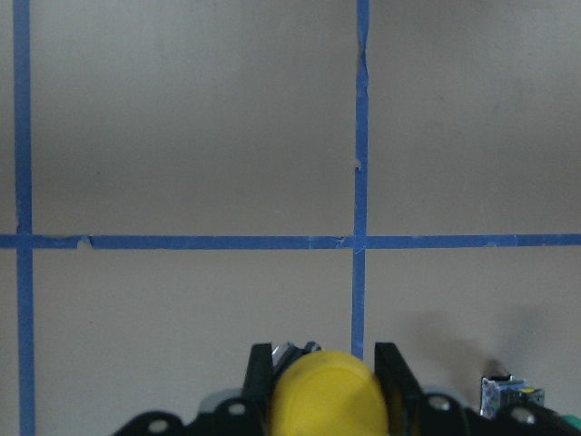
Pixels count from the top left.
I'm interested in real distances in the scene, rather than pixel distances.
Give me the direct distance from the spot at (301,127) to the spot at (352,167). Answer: Looks like 5.0cm.
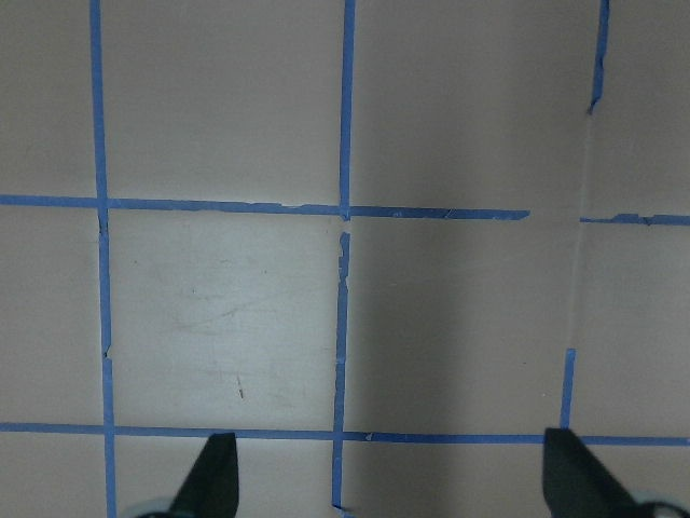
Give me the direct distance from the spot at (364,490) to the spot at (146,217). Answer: Looks like 36.9cm.
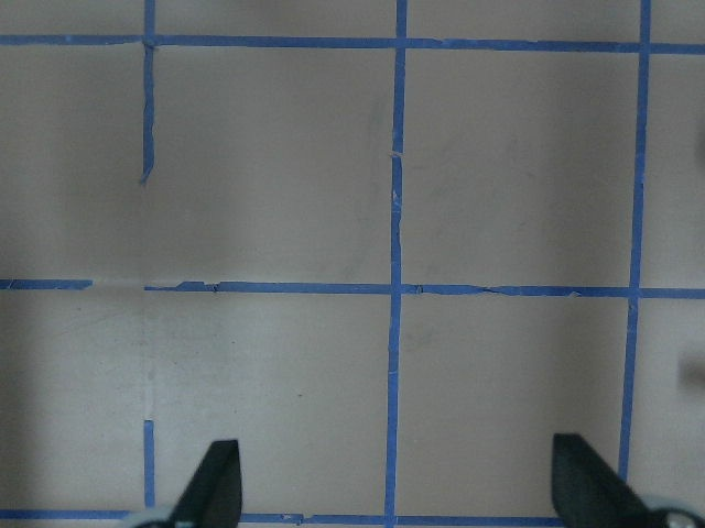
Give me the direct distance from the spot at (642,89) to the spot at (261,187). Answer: Looks like 38.6cm.
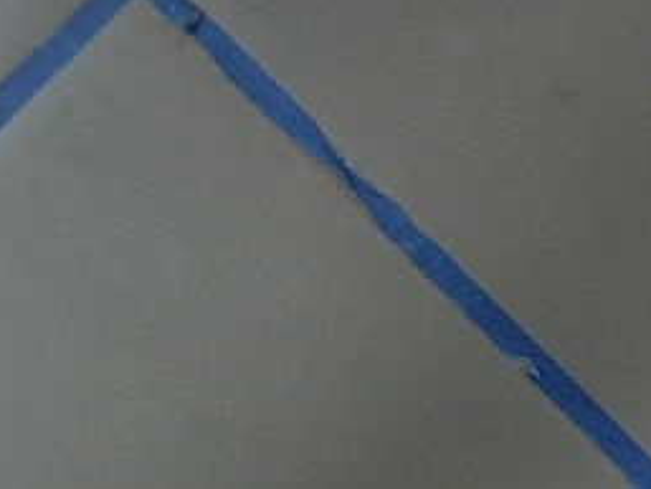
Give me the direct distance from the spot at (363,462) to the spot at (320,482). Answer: Looks like 1.6cm.
